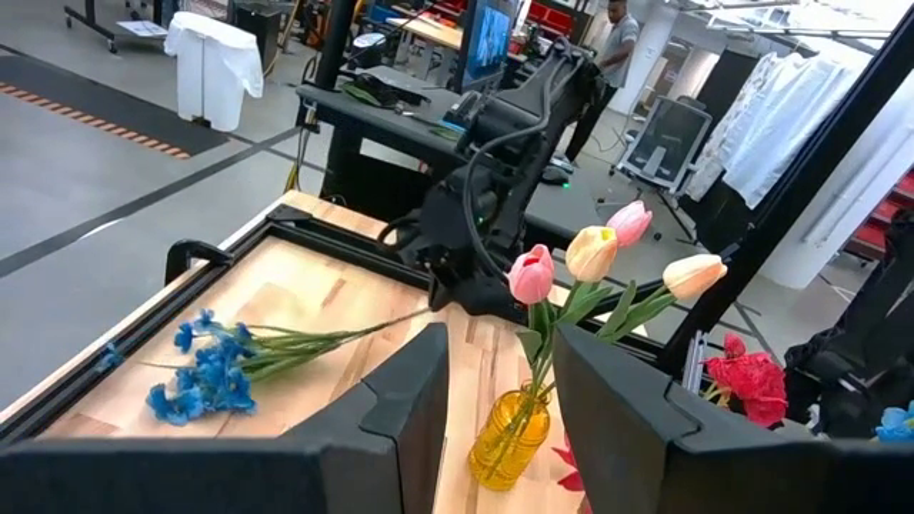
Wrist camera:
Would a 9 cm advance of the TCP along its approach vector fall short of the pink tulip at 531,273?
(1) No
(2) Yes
(2)
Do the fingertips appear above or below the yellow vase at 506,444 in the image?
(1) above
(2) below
(1)
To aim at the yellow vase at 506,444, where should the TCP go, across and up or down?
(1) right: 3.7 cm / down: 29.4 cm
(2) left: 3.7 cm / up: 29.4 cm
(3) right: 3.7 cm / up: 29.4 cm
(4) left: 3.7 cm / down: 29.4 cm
(1)
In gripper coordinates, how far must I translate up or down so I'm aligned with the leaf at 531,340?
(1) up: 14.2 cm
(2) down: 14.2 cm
(2)
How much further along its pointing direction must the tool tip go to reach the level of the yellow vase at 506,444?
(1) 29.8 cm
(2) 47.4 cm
(1)
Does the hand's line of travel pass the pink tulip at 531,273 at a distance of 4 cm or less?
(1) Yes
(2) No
(2)
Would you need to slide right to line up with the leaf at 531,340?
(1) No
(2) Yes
(2)
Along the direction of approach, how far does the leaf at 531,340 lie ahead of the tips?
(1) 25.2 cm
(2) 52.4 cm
(1)
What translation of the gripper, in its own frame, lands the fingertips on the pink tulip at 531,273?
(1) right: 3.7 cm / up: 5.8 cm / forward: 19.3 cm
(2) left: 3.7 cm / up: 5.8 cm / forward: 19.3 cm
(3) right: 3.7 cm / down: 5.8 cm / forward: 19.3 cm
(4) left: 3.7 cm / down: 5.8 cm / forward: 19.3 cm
(3)
